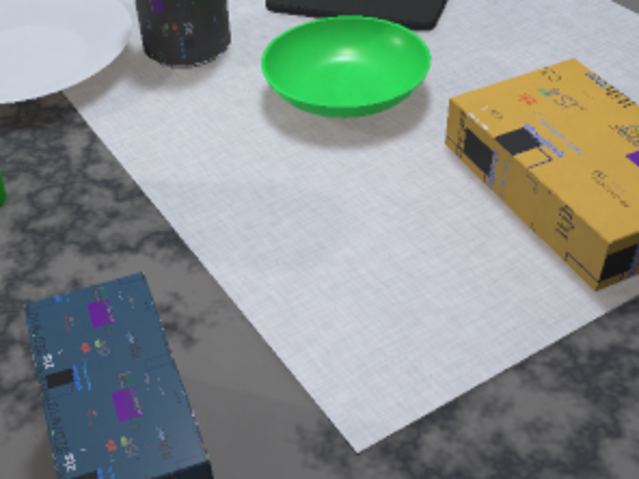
### Determine whether the bowl at pixel (x=346, y=65) is located at a distance greater than 1.5 metres from the camera. (Y/N)
N

### If I drew a straight line from the spot at (x=517, y=14) to the plate at pixel (x=35, y=37), how long would it be?
Around 0.413 metres.

### Is the plate at pixel (x=35, y=37) set back farther from the camera than the box at pixel (x=124, y=436)? (Y/N)
Y

### In this picture, how far from the camera is the spot at (x=262, y=80)?
0.707 metres.

### Looking at this photo, would you say the spot at (x=24, y=119) is nearer to the camera than the spot at (x=562, y=329)? (Y/N)
N

### Say the depth of the spot at (x=637, y=111).
Maybe 0.593 metres.

### What's the camera depth reading for the spot at (x=517, y=14)?
About 0.771 metres from the camera.

